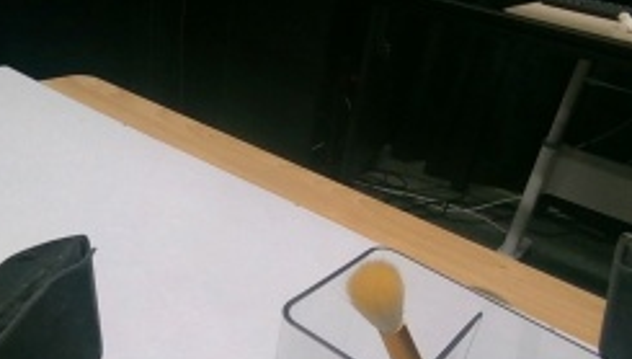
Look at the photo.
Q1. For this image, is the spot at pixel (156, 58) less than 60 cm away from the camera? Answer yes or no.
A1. No

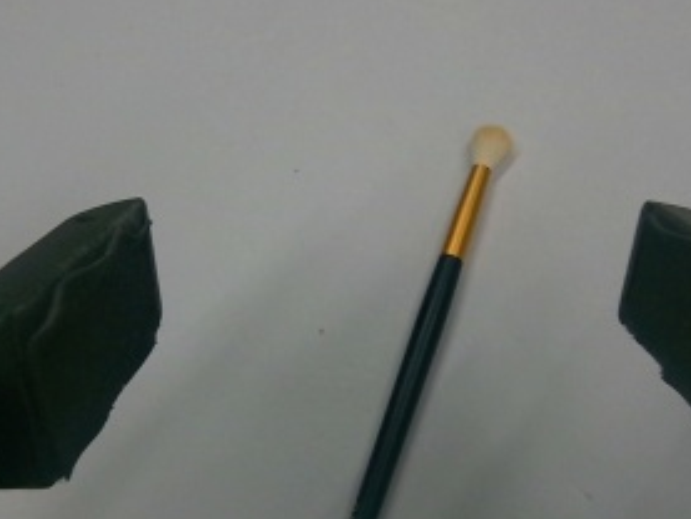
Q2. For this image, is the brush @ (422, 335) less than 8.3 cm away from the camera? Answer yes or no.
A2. No

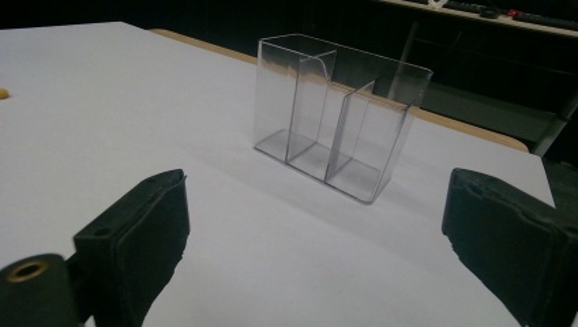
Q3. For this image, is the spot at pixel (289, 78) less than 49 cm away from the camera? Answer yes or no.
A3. Yes

